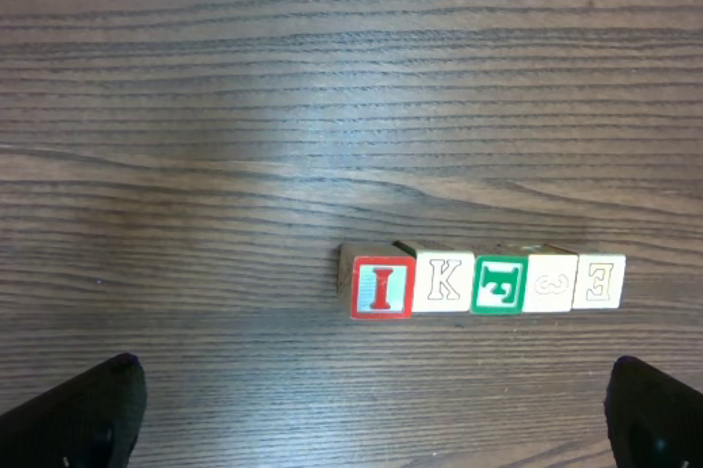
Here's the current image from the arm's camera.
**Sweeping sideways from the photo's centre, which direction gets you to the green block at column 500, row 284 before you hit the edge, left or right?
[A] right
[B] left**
[A] right

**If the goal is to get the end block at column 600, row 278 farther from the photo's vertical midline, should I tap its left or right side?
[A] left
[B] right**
[A] left

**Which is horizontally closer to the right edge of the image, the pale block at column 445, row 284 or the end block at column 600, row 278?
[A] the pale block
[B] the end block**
[B] the end block

